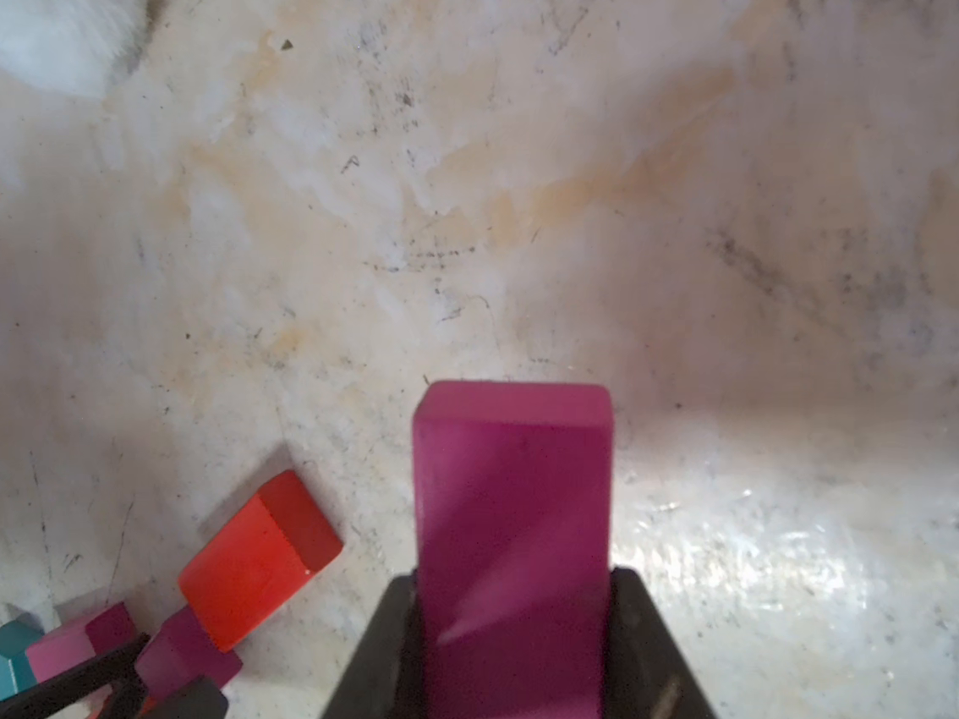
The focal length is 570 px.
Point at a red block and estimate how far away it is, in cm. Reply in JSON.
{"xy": [274, 546], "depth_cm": 17.3}
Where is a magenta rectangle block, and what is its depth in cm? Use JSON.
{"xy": [511, 443], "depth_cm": 8.5}
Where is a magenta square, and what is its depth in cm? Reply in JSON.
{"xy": [183, 655], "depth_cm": 20.6}
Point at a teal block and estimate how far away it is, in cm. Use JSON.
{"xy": [8, 672], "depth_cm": 26.8}
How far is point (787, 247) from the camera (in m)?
0.11
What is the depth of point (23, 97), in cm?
21.5
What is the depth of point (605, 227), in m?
0.13
